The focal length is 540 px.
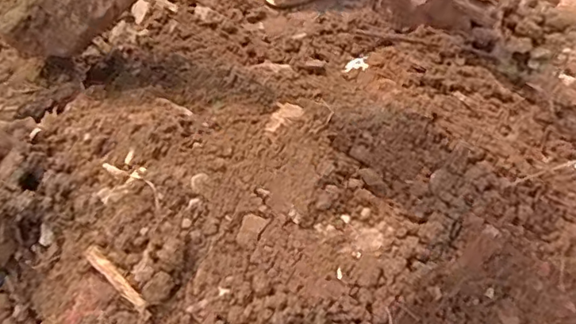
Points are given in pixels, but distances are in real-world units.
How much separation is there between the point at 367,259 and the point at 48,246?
30.0 centimetres

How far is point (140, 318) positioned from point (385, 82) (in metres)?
0.362

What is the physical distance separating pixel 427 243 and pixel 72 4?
432 millimetres

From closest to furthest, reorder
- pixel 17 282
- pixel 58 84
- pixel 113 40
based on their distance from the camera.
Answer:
pixel 17 282 < pixel 58 84 < pixel 113 40

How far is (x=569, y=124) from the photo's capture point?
0.653m

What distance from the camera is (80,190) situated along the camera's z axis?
0.508 meters

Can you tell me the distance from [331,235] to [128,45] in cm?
43.3

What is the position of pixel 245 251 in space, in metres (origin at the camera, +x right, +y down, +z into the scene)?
(-0.036, 0.073, 0.449)

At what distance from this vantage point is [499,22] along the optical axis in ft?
2.768

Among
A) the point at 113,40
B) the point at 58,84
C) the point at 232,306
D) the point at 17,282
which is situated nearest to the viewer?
the point at 232,306

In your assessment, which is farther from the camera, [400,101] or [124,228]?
[400,101]

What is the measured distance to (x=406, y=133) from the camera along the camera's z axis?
527mm

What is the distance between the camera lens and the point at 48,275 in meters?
0.508

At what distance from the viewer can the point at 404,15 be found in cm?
76.2

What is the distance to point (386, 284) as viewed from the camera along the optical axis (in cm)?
44.0

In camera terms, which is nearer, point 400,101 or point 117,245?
point 117,245

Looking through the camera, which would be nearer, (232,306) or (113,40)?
(232,306)

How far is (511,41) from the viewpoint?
0.831 metres

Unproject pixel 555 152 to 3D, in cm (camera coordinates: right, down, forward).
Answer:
(28.5, -1.1, 60.8)

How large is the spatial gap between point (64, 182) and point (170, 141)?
11.2cm

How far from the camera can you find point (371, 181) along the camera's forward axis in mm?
482

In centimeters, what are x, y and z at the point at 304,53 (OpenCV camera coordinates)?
(2.0, -14.1, 69.7)

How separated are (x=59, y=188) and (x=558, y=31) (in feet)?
2.498
